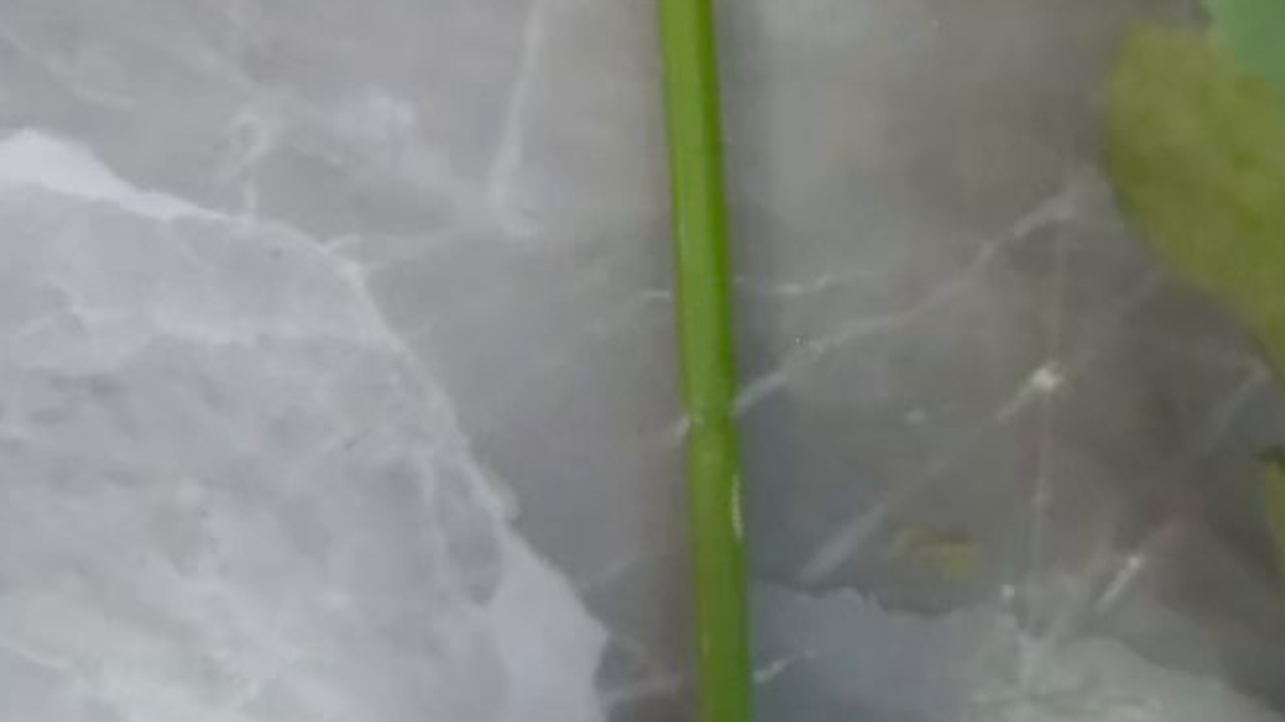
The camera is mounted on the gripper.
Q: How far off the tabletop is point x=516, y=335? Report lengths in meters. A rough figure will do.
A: approx. 0.00 m
